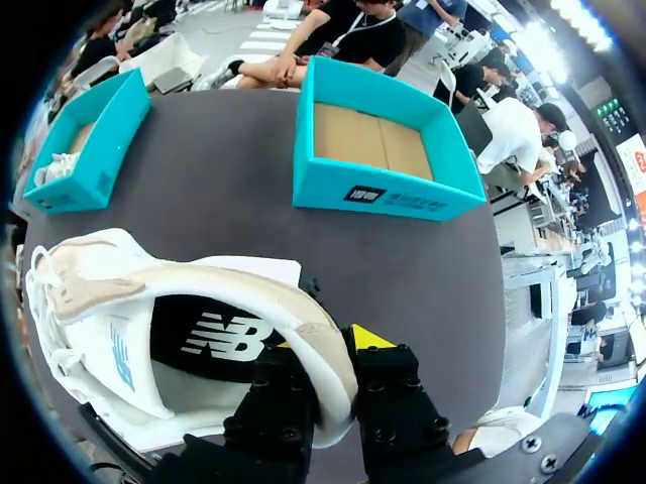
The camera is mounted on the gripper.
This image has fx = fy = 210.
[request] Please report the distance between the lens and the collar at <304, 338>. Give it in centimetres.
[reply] Around 7.3 centimetres.
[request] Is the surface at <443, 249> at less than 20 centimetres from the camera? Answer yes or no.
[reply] no
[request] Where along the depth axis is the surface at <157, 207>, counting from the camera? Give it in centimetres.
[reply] I'd say 27.5 centimetres.
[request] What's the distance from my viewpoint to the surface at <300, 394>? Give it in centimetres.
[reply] That's 6.5 centimetres.
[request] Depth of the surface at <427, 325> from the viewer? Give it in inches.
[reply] Roughly 16.0 inches.
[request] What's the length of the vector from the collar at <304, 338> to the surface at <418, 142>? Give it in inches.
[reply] My estimate is 24.0 inches.
